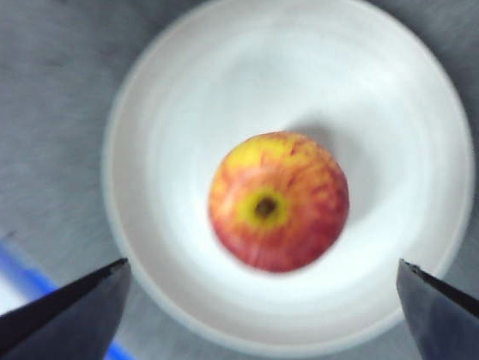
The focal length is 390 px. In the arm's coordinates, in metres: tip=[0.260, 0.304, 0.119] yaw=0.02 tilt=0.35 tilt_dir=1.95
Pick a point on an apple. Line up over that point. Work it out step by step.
Apple: at (279, 200)
Spot straight below the gripper: (283, 247)
Error right in the picture ~ -0.003 m
Error up in the picture ~ 0.022 m
Picture right, in the arm's axes = (cos(yaw), sin(yaw)) = (cos(0.02), sin(0.02)) = (1.000, 0.020)
Picture up, in the arm's axes = (-sin(yaw), cos(yaw)) = (-0.020, 1.000)
Move = error right * picture right + error up * picture up = -0.003 * (1.000, 0.020) + 0.022 * (-0.020, 1.000) = (-0.003, 0.022) m
Target = tip + move = (0.260, 0.304) + (-0.003, 0.022) = (0.257, 0.326) m
Length of the move = sqrt((-0.003)**2 + 0.022**2) = 0.022 m
Lined up to begin with (within 0.02 m)? 0.022 >= 0.02, so no
